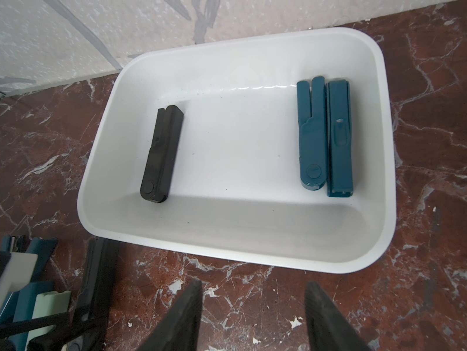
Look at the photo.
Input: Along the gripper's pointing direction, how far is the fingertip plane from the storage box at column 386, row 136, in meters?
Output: 0.12 meters
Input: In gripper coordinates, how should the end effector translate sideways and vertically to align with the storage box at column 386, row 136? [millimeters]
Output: 124 millimeters right, then 38 millimeters up
